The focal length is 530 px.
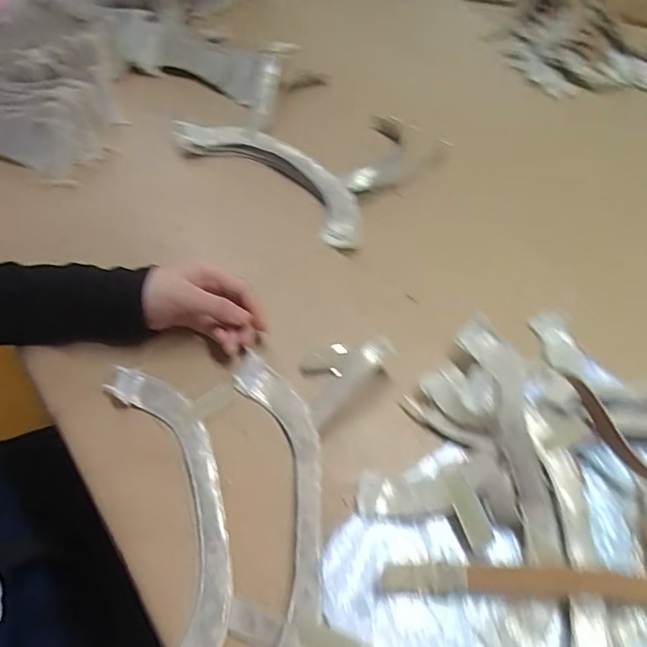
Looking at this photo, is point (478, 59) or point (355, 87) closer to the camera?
point (478, 59)

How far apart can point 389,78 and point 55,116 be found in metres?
0.519

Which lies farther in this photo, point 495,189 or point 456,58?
point 456,58

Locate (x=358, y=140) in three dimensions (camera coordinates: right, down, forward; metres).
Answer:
(0.043, -0.230, 0.659)

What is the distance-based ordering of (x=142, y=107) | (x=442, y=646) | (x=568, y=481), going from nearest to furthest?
(x=442, y=646), (x=568, y=481), (x=142, y=107)

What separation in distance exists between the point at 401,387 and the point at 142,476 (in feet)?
0.696

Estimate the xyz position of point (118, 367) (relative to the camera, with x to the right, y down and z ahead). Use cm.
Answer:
(-17.0, 3.6, 43.5)

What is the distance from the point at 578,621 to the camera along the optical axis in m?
0.316

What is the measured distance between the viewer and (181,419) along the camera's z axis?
1.356ft

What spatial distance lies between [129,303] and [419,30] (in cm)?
60.1

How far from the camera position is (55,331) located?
18.21 inches

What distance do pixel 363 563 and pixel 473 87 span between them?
66.4cm

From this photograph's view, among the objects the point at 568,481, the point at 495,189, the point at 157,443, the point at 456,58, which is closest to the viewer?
the point at 568,481

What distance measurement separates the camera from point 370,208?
56.1 cm

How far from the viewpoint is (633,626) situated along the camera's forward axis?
0.328 metres

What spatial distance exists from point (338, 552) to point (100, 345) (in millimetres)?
266

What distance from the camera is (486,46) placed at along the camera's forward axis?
729mm

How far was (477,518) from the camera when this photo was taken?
357 millimetres

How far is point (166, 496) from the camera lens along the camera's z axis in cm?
37.9

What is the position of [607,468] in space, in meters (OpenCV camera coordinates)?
(0.209, 0.106, 0.385)

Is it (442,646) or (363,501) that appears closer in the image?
(442,646)

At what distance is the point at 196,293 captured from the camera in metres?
0.428

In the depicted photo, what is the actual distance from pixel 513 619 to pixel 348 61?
2.745 ft
